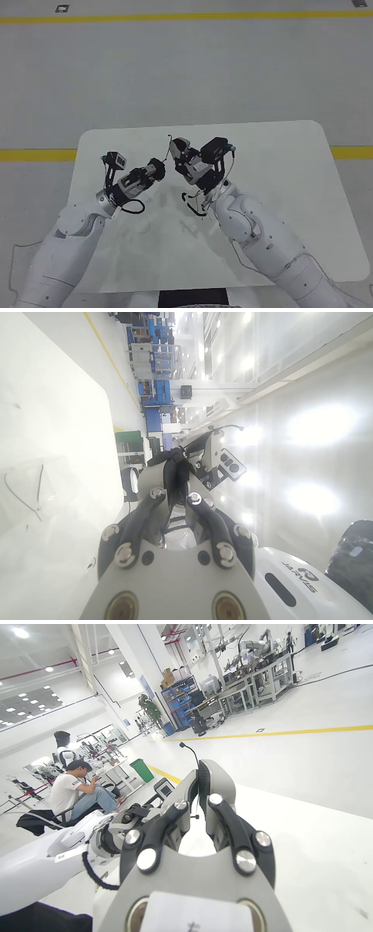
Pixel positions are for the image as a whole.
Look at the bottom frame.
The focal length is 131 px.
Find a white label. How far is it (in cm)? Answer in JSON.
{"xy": [198, 911], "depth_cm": 4.4}
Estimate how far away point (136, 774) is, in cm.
325.4
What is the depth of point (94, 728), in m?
5.41
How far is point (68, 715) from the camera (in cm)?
490.2
